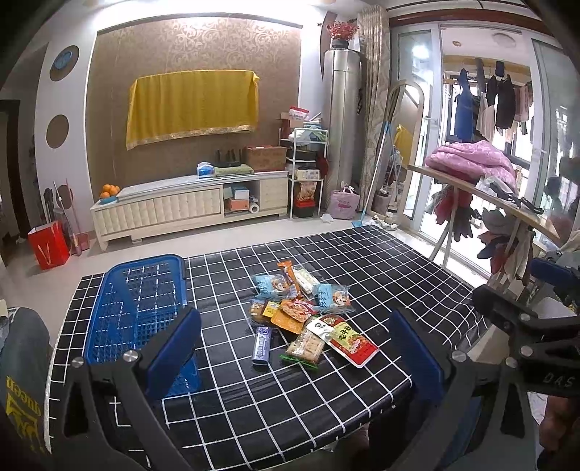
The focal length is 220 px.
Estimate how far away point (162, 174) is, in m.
1.678
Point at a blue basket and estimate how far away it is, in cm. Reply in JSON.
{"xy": [141, 295], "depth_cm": 46.5}
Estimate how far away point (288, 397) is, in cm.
29.6
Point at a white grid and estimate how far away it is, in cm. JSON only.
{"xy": [383, 247], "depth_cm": 75.7}
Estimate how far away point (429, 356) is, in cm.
6.6
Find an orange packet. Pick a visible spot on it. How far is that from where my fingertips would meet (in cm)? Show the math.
Where the fingertips would meet: at (292, 301), depth ≈ 13.1 cm
Orange packet: at (281, 319), depth ≈ 42.0 cm
Forward = object depth − fingertip depth = 42.0 − 13.1 = 28.9 cm
Right of the fingertips ≈ -2.3 cm
Down from the fingertips ≈ 11.6 cm
Straight-line distance = √(forward² + right² + down²) = √(28.9² + (-2.3)² + 11.6²) = 31.2 cm
